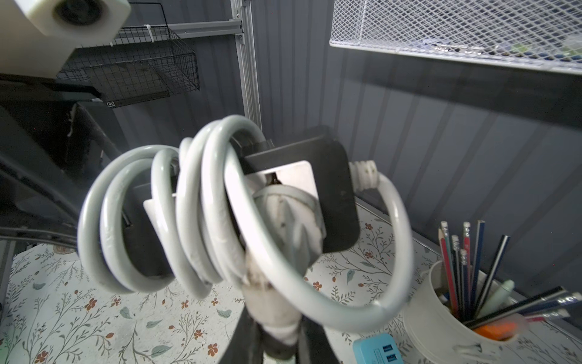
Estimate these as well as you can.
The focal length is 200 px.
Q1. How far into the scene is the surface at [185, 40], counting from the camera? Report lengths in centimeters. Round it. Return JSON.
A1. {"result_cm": 58}

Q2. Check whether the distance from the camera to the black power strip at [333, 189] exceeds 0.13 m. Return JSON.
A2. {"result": false}

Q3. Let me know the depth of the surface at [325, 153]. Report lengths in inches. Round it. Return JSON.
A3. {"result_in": 3}

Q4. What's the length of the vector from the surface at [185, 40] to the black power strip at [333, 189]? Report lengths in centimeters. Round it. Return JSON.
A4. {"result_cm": 69}

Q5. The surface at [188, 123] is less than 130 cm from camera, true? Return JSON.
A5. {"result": true}

